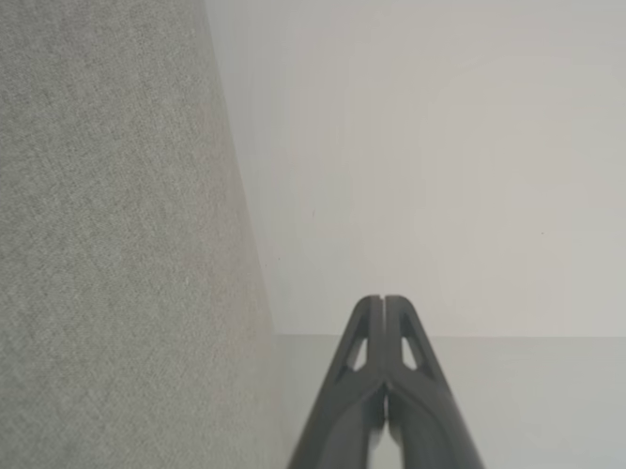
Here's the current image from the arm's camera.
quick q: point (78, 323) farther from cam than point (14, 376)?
yes
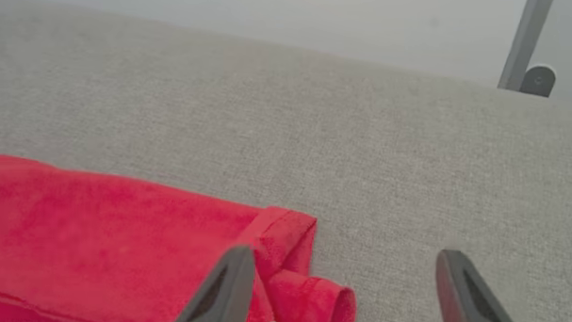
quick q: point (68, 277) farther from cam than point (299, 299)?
yes
